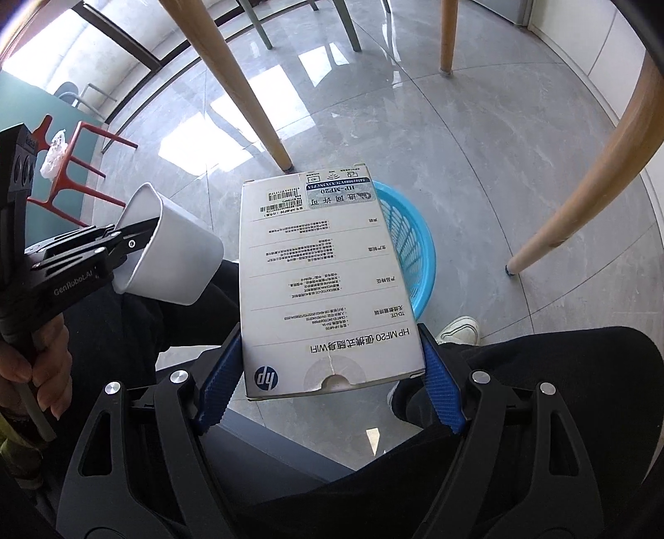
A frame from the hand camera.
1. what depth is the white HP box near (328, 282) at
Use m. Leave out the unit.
0.115
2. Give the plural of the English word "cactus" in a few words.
Cacti or cactuses
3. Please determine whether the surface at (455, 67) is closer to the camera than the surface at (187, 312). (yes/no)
No
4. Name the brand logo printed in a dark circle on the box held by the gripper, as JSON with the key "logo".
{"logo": "HP"}
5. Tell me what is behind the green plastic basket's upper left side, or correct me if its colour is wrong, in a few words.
The basket is blue, not green.
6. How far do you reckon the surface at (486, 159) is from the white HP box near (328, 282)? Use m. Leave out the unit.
0.684
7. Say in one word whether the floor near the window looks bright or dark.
Bright
